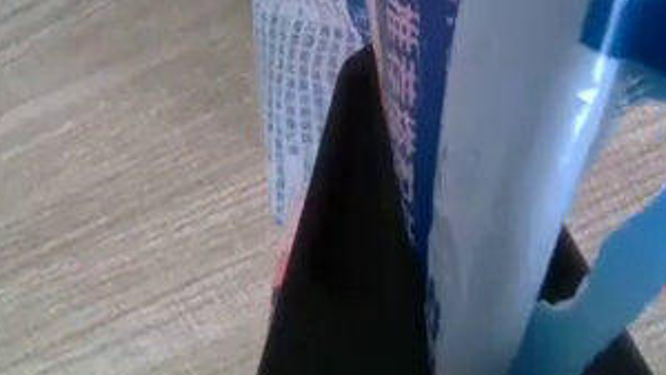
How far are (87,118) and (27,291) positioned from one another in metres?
0.059

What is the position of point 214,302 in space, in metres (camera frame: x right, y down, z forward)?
(-0.036, 0.034, 0.223)

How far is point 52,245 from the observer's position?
0.719 feet

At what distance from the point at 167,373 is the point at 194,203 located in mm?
58

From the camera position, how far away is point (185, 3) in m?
0.193

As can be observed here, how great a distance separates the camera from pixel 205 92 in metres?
0.202

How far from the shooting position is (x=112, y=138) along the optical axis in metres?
0.207

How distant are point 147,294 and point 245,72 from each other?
0.246 feet

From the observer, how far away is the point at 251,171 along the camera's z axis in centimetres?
20.8

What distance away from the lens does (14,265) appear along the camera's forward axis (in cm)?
22.2

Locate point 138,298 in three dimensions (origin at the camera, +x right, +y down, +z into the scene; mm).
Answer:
(-59, 33, 224)

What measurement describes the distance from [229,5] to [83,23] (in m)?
0.041

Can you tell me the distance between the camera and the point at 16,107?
0.205 meters

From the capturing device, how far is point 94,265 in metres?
0.221

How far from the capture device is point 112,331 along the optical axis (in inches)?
8.98

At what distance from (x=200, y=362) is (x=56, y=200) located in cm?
6.6

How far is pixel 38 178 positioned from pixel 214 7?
0.073m

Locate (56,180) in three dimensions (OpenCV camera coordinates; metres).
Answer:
(-0.080, -0.002, 0.212)
